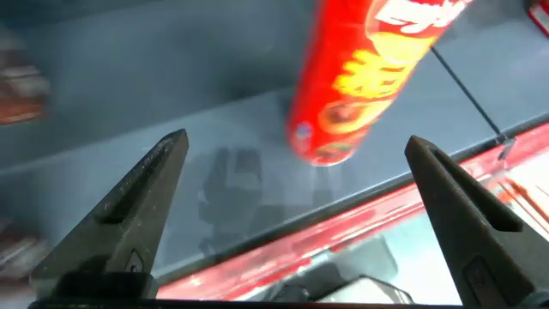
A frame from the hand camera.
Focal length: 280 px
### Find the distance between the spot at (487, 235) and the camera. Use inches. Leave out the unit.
3.0

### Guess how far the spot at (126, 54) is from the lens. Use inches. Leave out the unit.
11.1

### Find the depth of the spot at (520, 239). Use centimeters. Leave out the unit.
7.5

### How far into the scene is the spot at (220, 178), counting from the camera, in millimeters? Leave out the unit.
238

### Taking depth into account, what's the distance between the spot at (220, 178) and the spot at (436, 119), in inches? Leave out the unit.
9.4

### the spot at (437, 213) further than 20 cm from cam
Nope.

